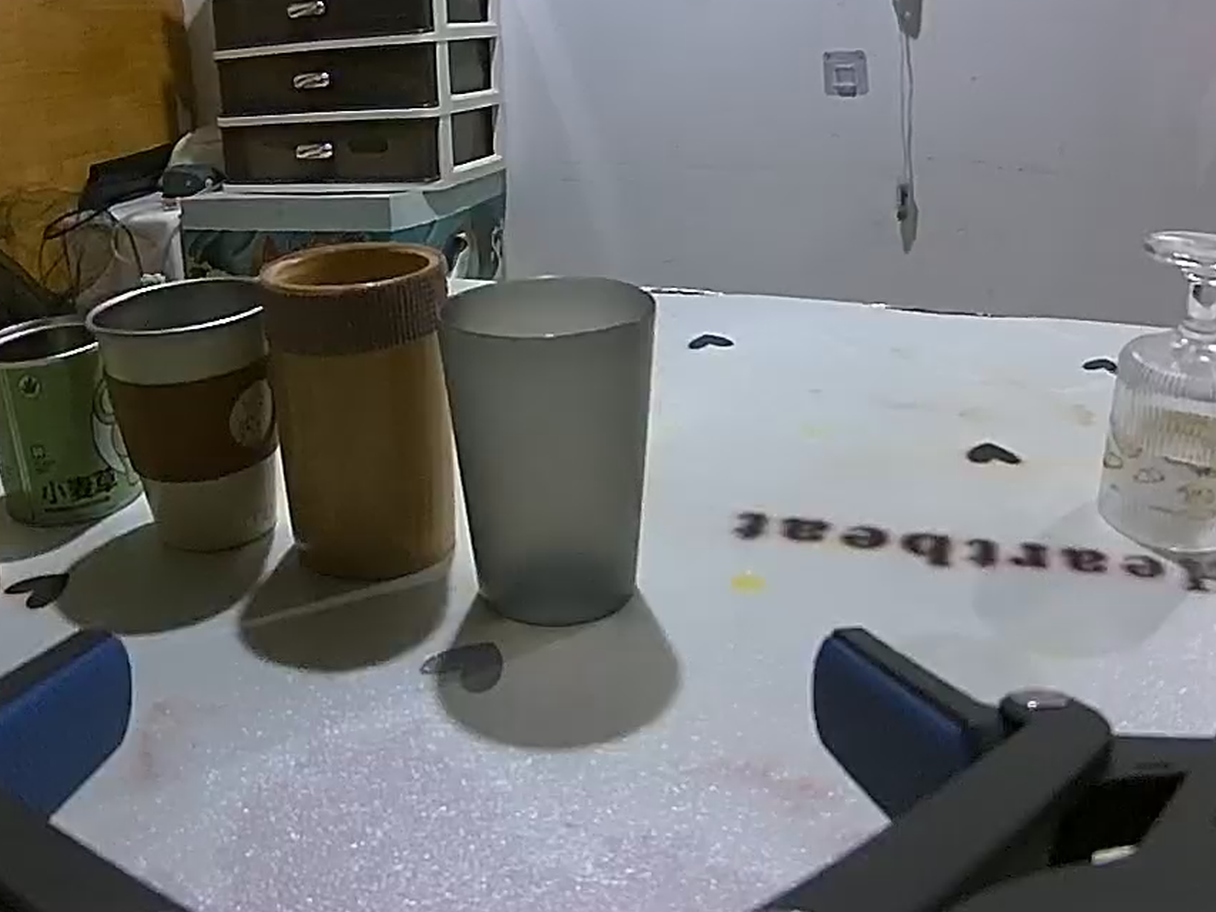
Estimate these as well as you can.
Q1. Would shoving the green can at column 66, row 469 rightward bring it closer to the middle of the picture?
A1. yes

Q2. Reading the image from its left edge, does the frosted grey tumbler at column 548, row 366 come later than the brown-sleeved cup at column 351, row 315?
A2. yes

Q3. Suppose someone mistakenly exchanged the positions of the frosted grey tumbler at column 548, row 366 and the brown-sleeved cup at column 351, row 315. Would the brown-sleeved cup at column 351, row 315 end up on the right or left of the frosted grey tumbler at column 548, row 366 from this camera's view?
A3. right

